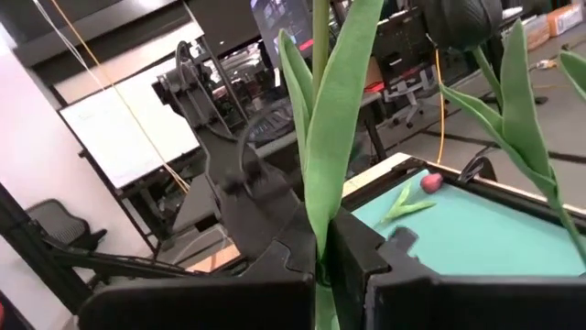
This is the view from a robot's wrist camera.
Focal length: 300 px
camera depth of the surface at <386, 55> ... 2.08m
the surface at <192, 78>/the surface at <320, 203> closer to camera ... the surface at <320, 203>
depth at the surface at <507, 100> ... 0.17m
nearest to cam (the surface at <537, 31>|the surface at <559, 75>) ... the surface at <559, 75>
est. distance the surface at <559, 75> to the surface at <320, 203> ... 3.67m
